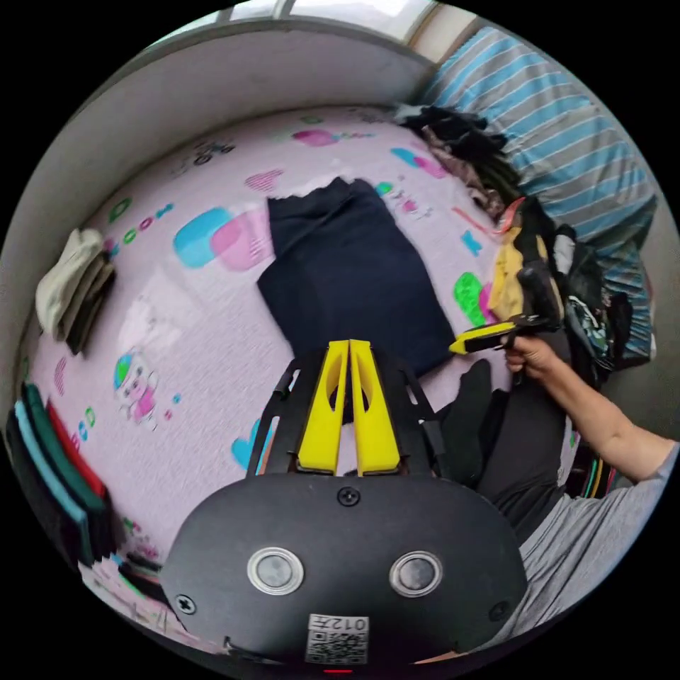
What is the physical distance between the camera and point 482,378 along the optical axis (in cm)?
33.0

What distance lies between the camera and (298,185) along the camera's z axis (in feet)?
1.319

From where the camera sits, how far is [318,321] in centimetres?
31.5

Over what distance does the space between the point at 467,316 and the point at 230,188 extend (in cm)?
68.9

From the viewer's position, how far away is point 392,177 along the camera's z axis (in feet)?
1.600

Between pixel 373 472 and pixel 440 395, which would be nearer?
pixel 373 472

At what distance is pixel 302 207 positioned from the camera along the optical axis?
35.6cm

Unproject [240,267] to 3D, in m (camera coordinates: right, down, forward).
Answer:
(-0.197, -0.150, 0.340)

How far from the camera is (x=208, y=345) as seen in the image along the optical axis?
30.6cm

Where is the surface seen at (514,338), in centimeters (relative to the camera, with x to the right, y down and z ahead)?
(29.7, -1.2, 26.7)

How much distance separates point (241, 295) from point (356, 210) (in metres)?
0.286

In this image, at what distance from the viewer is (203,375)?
0.970 ft

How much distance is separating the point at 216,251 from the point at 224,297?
11.2 centimetres

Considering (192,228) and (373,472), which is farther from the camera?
(192,228)

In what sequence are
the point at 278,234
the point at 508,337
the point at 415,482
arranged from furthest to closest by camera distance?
1. the point at 278,234
2. the point at 508,337
3. the point at 415,482

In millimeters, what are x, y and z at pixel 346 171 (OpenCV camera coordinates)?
(13, -506, 448)

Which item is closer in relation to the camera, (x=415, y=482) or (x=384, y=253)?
(x=415, y=482)

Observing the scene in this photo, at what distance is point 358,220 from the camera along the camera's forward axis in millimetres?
355

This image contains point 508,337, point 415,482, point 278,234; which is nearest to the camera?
point 415,482

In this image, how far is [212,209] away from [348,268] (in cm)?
36.2

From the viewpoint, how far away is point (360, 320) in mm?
329

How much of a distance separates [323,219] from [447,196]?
1.793 feet

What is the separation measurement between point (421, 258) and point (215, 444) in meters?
0.523
